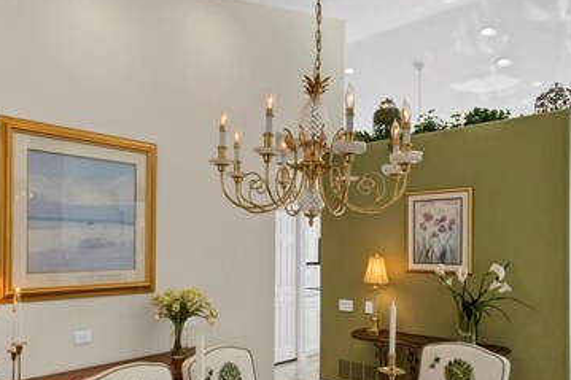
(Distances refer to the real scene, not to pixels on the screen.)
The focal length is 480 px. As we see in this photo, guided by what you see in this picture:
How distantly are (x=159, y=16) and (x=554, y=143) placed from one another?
302cm

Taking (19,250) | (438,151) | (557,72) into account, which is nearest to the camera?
(19,250)

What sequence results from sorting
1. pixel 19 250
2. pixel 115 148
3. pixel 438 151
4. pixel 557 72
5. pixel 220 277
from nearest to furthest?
pixel 19 250 → pixel 115 148 → pixel 220 277 → pixel 438 151 → pixel 557 72

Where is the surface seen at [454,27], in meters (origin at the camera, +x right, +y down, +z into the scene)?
(1.43, -1.37, 4.46)

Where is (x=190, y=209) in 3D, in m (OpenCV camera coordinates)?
(-0.71, 0.15, 3.50)

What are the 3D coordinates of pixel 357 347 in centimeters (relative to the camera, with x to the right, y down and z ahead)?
(70, 156, 468)

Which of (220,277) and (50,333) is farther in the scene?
(220,277)

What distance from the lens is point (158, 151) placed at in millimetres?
3347

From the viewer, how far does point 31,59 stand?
9.01 feet

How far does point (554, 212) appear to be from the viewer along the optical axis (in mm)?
3765

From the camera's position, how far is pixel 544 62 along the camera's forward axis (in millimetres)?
5101

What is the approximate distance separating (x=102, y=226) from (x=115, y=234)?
0.33ft

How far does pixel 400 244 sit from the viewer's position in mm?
4507

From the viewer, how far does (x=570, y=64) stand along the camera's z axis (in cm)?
520

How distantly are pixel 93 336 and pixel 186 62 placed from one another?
2035mm

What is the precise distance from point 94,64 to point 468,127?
3008 mm

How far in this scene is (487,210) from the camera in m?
4.08

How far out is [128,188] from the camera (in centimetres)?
312

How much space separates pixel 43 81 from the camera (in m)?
2.79

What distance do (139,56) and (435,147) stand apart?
2.60 metres

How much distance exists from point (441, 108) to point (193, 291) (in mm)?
4578

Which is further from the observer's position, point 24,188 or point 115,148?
point 115,148

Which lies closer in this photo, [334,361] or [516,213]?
[516,213]
